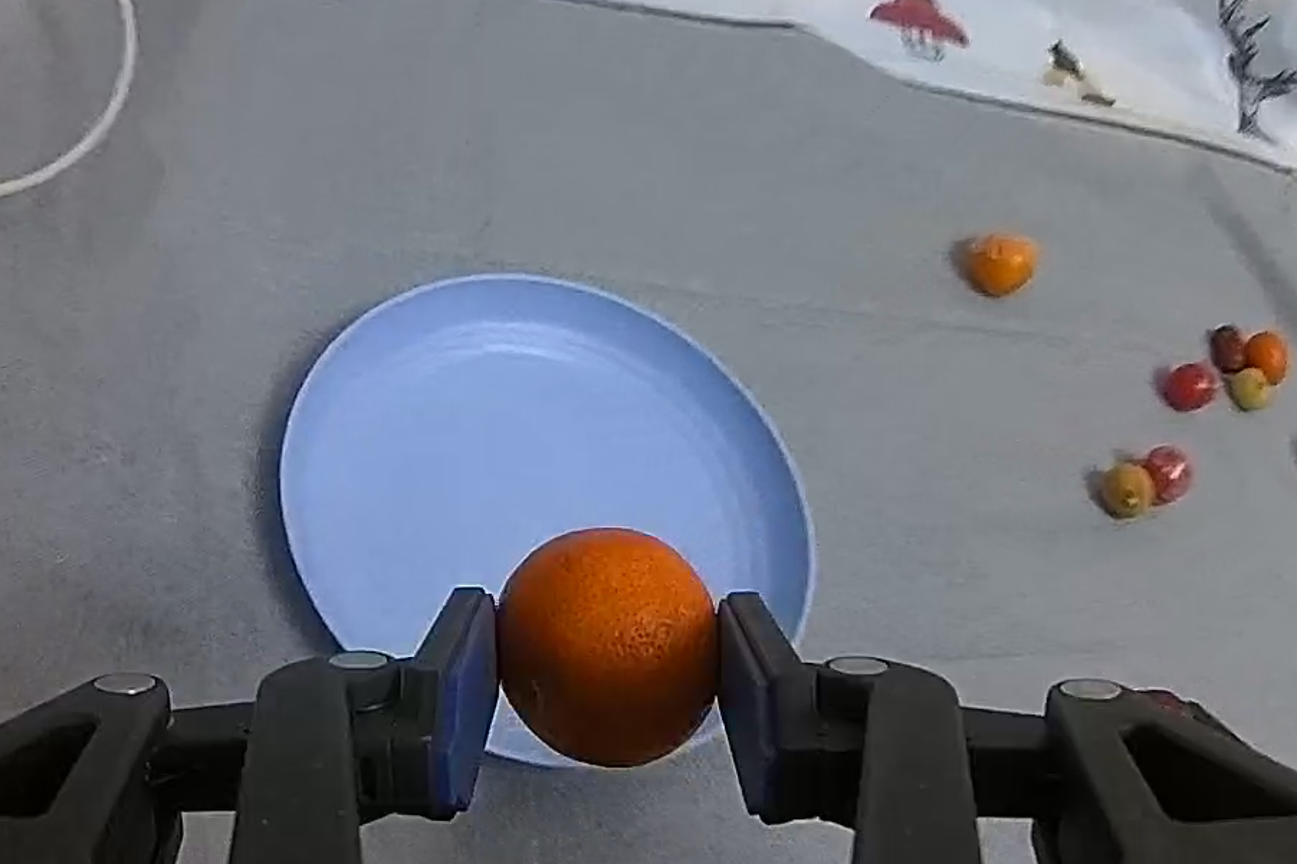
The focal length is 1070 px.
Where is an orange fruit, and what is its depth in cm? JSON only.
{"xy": [608, 627], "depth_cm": 13.9}
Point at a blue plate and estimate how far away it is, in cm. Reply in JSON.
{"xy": [480, 419], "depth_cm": 40.4}
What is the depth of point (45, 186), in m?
0.294
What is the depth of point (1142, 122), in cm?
73.8
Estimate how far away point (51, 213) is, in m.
0.299
